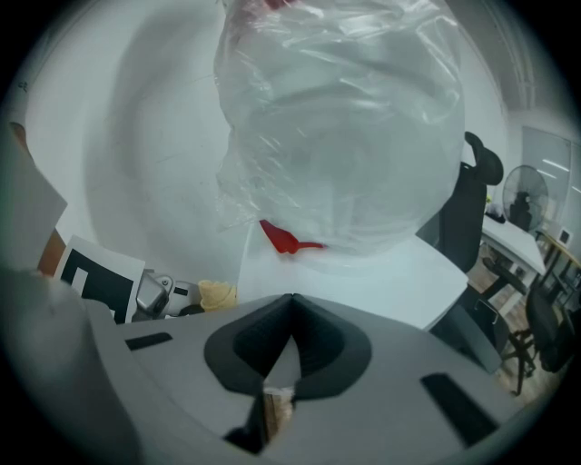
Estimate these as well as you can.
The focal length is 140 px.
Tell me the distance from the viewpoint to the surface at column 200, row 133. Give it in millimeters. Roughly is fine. 207 millimeters
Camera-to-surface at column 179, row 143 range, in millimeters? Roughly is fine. 204 millimeters
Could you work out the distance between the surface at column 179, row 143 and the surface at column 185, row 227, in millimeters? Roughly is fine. 184 millimeters
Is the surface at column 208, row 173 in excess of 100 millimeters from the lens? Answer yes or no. yes
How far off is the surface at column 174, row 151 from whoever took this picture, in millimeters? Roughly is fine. 208 millimeters
